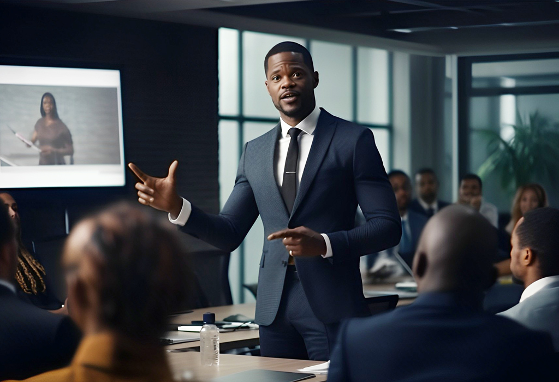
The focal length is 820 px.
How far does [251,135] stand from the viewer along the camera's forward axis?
930 centimetres

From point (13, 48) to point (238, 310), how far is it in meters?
2.82

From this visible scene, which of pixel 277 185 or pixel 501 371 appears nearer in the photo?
pixel 501 371

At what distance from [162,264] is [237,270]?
8115 mm

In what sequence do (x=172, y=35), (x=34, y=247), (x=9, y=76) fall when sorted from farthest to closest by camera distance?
(x=172, y=35) > (x=9, y=76) > (x=34, y=247)

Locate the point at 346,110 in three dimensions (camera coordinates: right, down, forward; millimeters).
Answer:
(923, -1103, 11250)

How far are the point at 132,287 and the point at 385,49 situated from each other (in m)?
9.25

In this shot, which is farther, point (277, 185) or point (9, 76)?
point (9, 76)

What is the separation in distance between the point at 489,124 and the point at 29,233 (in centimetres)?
718

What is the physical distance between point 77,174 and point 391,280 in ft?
8.19

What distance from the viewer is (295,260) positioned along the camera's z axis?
106 inches

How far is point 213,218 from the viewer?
9.27ft

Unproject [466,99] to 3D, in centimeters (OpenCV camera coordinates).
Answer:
(269, -132, 1184)

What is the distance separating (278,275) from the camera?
2742mm

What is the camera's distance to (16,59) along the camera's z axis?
5664 mm

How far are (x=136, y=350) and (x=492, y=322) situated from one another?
798 millimetres

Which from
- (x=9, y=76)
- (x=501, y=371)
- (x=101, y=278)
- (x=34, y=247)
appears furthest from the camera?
(x=9, y=76)

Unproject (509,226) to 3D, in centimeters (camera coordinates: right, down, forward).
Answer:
(194, 30, 691)

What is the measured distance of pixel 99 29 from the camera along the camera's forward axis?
656 centimetres

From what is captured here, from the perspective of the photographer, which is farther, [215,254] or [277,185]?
[215,254]

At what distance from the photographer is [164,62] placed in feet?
23.5

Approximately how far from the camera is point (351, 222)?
109 inches

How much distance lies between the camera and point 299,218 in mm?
2715
